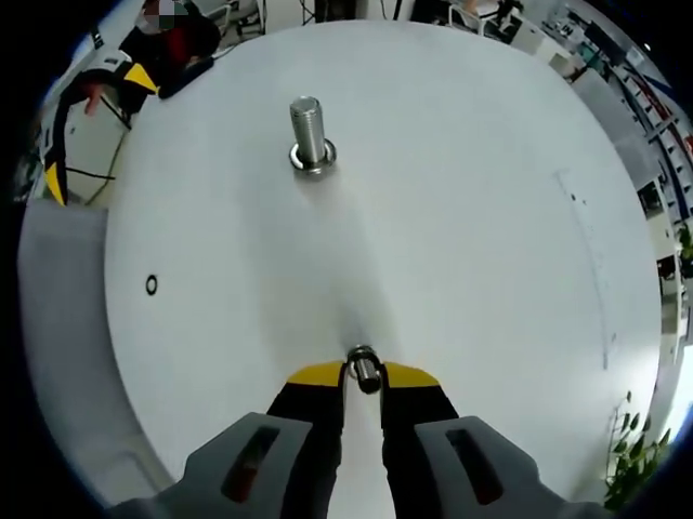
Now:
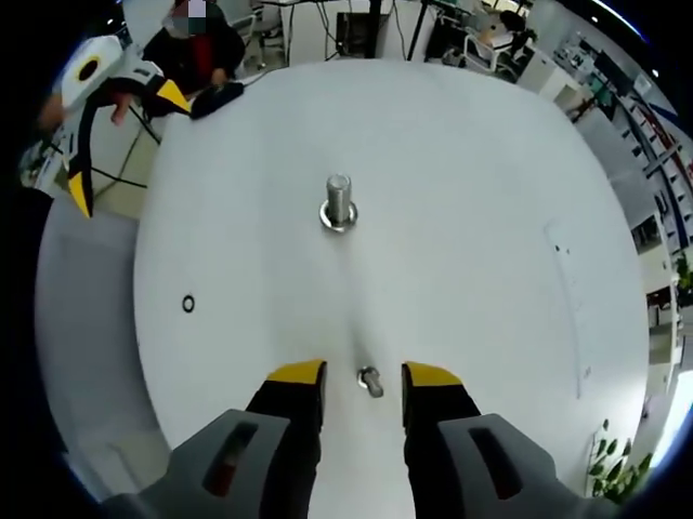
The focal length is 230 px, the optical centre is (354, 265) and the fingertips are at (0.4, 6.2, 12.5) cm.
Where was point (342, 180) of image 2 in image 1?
[308, 102]
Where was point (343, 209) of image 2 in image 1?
[316, 143]
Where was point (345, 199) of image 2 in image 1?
[315, 126]
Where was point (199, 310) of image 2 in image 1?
[165, 291]
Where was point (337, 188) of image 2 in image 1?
[302, 111]
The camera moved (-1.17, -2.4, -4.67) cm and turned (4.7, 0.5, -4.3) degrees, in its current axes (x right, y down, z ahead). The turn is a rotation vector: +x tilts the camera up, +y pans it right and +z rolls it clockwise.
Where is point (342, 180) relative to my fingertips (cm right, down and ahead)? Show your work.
In image 1: (308, 102)
Lens distortion: too large to triangulate
Depth ≈ 16.6 cm
Right of the camera ≈ -0.9 cm
Down from the camera ≈ -6.5 cm
Offset = (right, down, depth) - fingertips = (-0.9, -6.5, 16.6) - (0.4, 6.2, 12.5) = (-1.3, -12.7, 4.1) cm
Would the fingertips close on that exact spot? no
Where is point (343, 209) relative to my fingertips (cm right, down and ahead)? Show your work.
In image 1: (316, 143)
Lens distortion: too large to triangulate
Depth ≈ 19.0 cm
Right of the camera = (x - centre x) × depth / focal length = (343 - 354) × 19.0 / 230 = -0.9 cm
Down from the camera = (y - centre y) × depth / focal length = (209 - 265) × 19.0 / 230 = -4.6 cm
Offset = (right, down, depth) - fingertips = (-0.9, -4.6, 19.0) - (0.4, 6.2, 12.5) = (-1.3, -10.8, 6.5) cm
Would the fingertips close on that exact spot? no
